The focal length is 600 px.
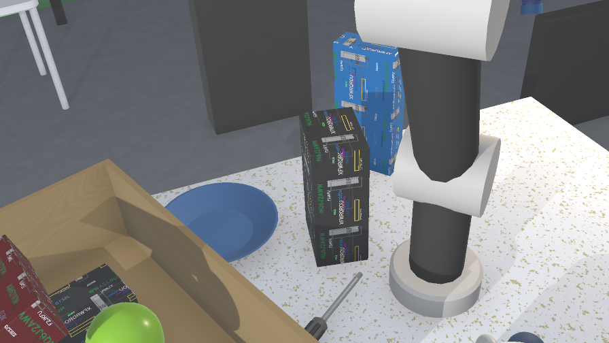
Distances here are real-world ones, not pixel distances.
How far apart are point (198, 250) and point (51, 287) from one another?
242mm

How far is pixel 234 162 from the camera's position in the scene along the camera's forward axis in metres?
2.101

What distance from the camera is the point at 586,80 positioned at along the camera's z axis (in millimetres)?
2065

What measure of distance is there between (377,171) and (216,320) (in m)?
0.343

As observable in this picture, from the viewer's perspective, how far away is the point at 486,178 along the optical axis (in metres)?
0.555

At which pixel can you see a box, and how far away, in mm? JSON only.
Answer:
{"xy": [336, 185], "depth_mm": 668}

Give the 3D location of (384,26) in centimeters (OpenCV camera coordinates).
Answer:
(5.3, -9.6, 39.7)

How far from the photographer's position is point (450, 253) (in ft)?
2.088

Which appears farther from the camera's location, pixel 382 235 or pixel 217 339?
pixel 382 235

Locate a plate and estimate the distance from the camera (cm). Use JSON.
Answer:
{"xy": [228, 217], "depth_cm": 81.9}

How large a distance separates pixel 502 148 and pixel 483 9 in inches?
23.65

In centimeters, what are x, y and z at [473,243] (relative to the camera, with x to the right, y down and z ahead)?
(21.5, 9.1, 76.1)

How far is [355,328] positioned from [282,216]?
21.2 centimetres

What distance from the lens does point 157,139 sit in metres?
2.246

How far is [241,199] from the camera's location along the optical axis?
83.5cm

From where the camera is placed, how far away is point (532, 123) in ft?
3.192

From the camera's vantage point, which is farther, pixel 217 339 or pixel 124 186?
pixel 124 186

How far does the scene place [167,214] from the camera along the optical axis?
2.137ft

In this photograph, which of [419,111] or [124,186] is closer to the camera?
[419,111]
